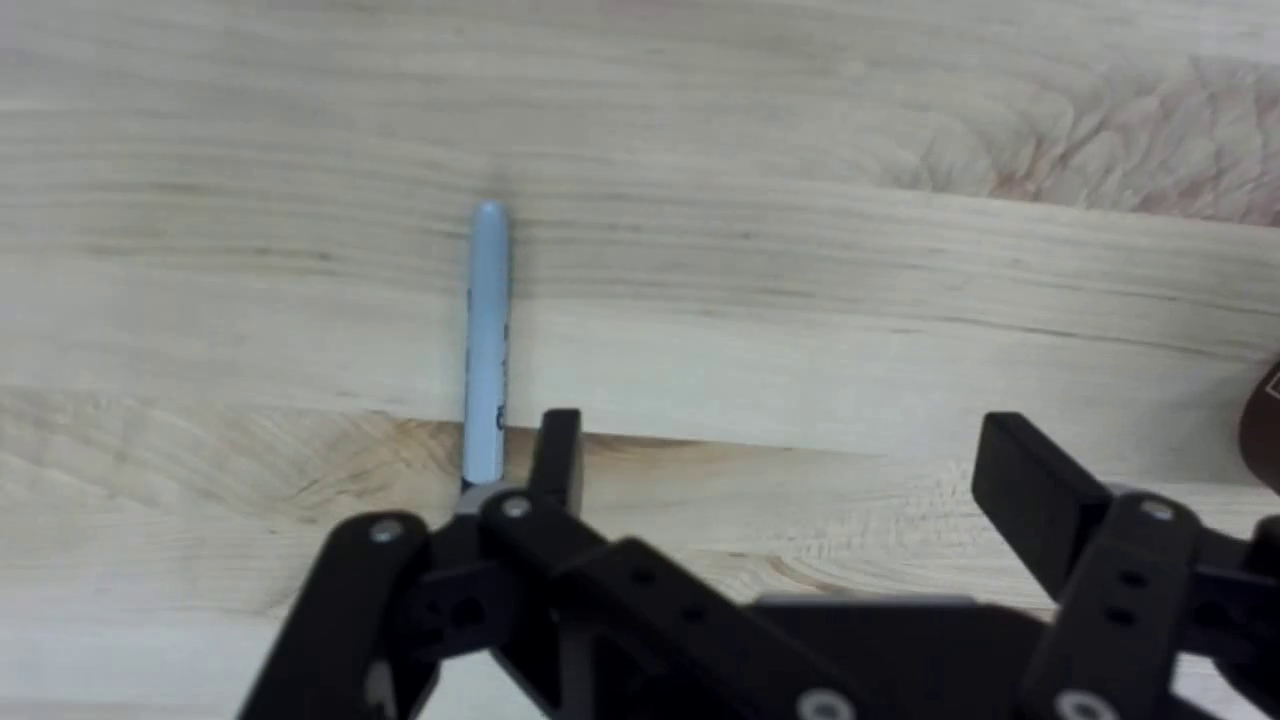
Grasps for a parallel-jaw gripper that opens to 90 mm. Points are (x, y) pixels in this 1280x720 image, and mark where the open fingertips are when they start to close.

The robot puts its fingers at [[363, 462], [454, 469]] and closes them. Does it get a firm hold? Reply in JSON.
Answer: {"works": false, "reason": "misses"}

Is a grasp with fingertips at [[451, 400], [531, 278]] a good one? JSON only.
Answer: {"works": false, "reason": "slips"}

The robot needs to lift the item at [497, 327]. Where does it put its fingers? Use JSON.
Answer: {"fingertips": [[404, 352], [569, 380]]}

